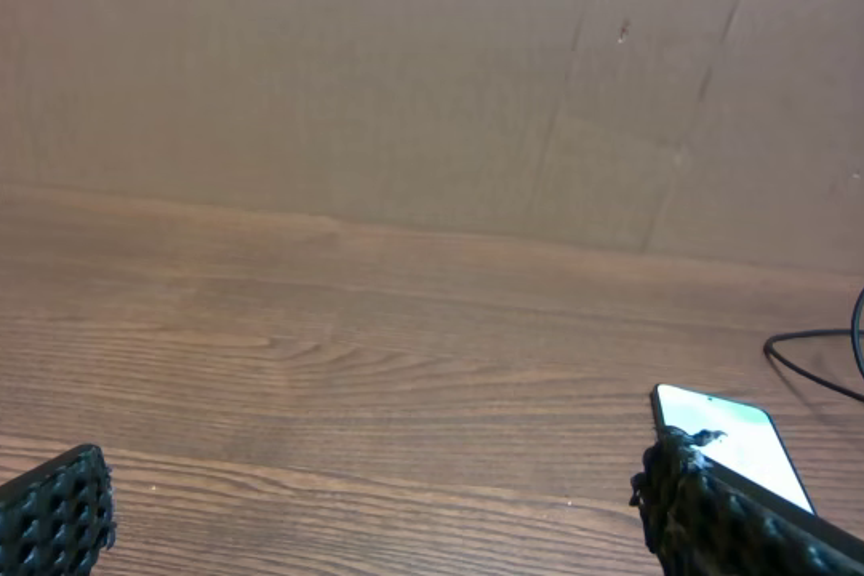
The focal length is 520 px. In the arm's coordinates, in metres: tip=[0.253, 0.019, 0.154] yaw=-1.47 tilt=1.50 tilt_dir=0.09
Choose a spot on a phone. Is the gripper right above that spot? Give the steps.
Phone: pixel (749, 450)
Spot straight below the gripper: below the picture
Offset right in the picture: about 0.267 m
Offset up in the picture: about 0.170 m
Picture right, in the arm's axes = (cos(yaw), sin(yaw)) = (cos(-1.47), sin(-1.47)) = (0.101, -0.995)
Picture up, in the arm's axes = (-sin(yaw), cos(yaw)) = (0.995, 0.101)
Move = offset right * picture right + offset up * picture up = 0.267 * (0.101, -0.995) + 0.170 * (0.995, 0.101) = (0.196, -0.248) m
New position = tip + move = (0.253, 0.019) + (0.196, -0.248) = (0.449, -0.229) m
Length of the move = sqrt(0.196^2 + (-0.248)^2) = 0.316 m
Lined up (within 0.02 m)? 0.316 >= 0.02, so no
